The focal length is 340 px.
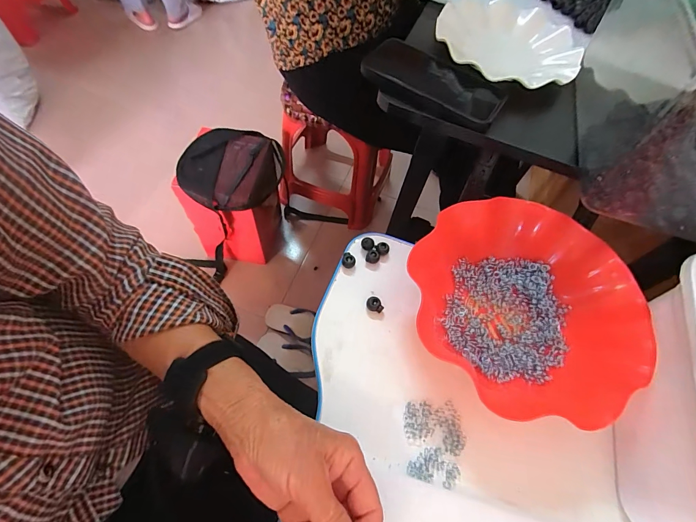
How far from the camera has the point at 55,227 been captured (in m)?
0.242

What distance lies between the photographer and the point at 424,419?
1.063ft

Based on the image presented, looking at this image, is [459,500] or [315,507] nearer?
[315,507]

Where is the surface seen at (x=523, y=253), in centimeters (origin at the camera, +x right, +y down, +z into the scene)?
(20.6, -0.9, 40.5)

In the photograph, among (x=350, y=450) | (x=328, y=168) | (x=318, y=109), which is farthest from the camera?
(x=328, y=168)

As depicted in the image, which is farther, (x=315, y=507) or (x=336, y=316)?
(x=336, y=316)

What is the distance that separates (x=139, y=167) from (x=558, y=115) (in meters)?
2.073

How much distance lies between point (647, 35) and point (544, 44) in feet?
0.503

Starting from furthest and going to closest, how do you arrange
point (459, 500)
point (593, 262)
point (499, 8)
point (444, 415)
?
1. point (499, 8)
2. point (593, 262)
3. point (444, 415)
4. point (459, 500)

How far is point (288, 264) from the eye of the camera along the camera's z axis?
3.733 ft

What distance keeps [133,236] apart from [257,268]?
782 millimetres

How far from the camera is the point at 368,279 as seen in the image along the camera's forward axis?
393 mm

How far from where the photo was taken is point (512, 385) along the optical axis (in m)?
0.332

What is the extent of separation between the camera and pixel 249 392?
26.8 cm

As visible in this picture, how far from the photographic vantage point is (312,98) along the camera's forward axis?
841mm

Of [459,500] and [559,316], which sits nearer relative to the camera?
[459,500]

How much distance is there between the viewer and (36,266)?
0.247 m

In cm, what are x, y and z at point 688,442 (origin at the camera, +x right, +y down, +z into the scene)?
(28.1, 15.0, 28.4)

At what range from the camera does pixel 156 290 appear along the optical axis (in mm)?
304

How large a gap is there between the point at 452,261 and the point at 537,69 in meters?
0.278

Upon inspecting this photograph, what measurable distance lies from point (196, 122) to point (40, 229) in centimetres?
208.1

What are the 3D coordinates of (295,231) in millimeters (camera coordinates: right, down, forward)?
(-185, -101, 1202)

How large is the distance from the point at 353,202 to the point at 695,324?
0.897m
